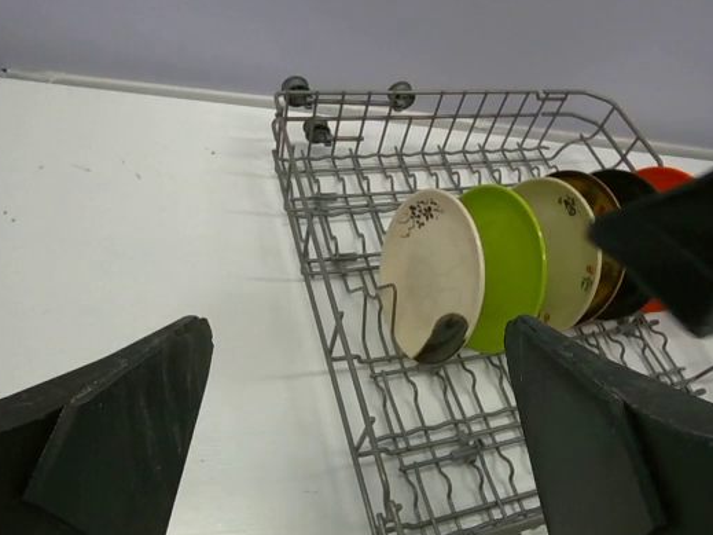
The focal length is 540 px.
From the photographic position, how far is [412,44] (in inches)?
25.37

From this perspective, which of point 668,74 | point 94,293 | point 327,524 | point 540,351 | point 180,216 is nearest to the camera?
point 540,351

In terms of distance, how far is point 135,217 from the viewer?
1.732ft

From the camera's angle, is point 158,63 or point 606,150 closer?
point 158,63

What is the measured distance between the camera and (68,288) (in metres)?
0.47

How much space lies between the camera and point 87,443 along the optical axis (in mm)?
90

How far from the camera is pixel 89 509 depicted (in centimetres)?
9.0

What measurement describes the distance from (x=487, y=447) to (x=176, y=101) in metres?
0.52

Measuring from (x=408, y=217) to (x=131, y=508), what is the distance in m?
0.40

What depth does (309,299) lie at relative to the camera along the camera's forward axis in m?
0.51

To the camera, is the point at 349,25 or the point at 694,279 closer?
the point at 694,279

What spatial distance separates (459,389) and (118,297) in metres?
0.31

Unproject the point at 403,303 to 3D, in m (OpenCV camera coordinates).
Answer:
(0.043, 0.032, 0.489)

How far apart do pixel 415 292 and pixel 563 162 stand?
14.36 inches

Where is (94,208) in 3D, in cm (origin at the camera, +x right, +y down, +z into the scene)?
(-25.3, -5.7, 52.6)

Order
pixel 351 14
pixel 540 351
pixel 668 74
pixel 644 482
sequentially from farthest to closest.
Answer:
pixel 668 74 → pixel 351 14 → pixel 540 351 → pixel 644 482

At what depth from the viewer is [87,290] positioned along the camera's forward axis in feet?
1.54

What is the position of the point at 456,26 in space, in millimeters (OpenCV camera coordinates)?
(119, -286, 630)

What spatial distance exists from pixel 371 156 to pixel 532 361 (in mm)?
535

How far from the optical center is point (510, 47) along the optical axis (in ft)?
2.15

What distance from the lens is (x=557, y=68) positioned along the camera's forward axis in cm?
67.9

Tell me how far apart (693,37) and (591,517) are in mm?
761

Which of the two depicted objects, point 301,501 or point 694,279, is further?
point 301,501
